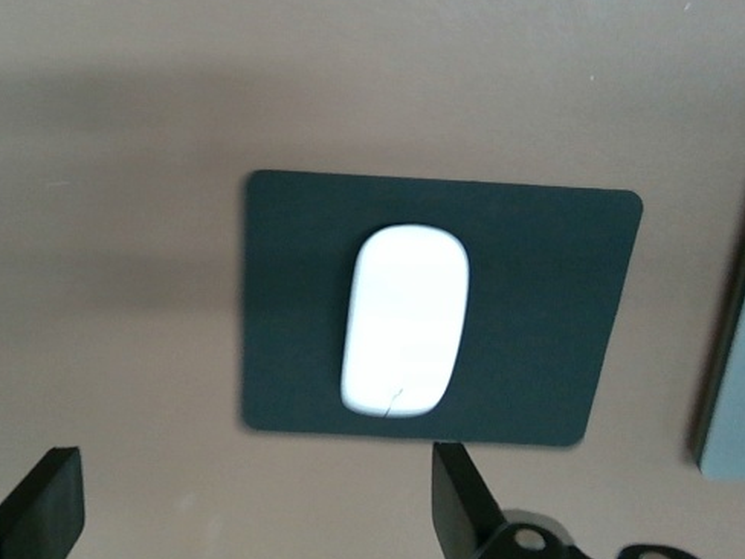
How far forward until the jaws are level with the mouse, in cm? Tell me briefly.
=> About 14.8 centimetres, forward only.
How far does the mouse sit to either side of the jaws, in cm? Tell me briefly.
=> Just about 6.6 centimetres to the right.
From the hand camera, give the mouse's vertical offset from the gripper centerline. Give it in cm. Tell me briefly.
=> A correction of 0.2 centimetres up.
